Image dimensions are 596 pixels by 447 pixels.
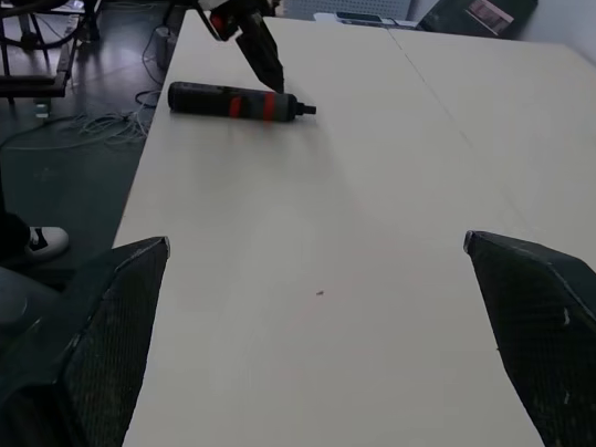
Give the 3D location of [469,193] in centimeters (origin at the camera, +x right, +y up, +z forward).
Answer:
(18.0, 3.2, 46.9)

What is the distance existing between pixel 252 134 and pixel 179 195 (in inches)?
5.12

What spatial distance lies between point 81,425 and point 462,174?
1.617ft

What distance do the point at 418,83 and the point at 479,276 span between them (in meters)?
0.623

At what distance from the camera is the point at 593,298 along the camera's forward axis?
0.232 feet

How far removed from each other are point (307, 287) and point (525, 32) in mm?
1017

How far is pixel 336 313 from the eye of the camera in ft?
1.075

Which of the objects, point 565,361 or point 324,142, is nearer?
point 565,361

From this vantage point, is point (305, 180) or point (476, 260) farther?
point (305, 180)

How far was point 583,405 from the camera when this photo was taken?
0.068m

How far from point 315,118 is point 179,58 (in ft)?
0.778

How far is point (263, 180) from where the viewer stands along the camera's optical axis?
0.432 metres

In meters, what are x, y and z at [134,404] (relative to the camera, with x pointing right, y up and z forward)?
(-0.030, -0.033, 0.079)

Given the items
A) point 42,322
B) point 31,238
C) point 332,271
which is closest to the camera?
point 42,322

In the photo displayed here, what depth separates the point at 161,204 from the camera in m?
0.389

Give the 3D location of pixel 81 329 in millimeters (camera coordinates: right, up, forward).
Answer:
(-31, -15, 61)

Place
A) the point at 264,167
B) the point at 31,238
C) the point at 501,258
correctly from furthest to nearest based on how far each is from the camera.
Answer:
the point at 31,238 > the point at 264,167 > the point at 501,258

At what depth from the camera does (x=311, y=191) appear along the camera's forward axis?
430 mm

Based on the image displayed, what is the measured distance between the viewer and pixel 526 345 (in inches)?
3.22

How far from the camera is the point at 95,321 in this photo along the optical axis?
0.210 feet

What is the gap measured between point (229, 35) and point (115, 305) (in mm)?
404

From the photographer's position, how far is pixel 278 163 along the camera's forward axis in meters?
0.457

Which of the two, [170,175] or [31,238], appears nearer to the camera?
[170,175]
